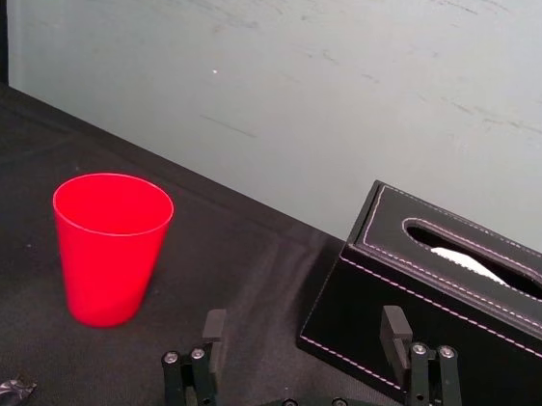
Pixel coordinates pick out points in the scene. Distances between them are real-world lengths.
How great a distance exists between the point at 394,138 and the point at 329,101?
0.128 metres

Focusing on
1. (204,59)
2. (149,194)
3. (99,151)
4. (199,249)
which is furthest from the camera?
(204,59)

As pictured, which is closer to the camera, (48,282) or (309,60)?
(48,282)

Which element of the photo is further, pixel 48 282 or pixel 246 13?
pixel 246 13

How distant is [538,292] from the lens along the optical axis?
0.869 ft

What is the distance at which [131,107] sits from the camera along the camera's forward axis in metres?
0.783

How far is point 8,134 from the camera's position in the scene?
39.7 cm

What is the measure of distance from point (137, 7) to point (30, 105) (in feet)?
1.110

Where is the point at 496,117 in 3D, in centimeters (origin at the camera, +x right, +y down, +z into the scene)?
(35.1, -13.4, 57.9)

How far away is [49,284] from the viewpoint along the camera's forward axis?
256mm

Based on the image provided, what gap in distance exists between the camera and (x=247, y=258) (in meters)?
0.342

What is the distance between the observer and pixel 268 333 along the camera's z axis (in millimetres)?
276

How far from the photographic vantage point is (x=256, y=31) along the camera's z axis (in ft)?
2.117

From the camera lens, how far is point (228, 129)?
73.3cm

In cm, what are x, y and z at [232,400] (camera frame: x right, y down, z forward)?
(-2.3, 11.7, 22.5)

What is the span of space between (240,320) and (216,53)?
21.37 inches

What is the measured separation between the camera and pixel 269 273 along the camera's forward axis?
13.15 inches

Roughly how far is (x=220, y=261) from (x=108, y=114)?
615mm

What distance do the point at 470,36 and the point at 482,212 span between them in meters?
0.286

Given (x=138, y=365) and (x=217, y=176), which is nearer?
(x=138, y=365)

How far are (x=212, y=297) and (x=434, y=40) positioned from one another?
1.683ft

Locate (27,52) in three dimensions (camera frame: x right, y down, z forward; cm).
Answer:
(-51.7, -32.0, 81.2)

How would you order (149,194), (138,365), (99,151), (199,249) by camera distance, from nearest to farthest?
(138,365) → (149,194) → (199,249) → (99,151)
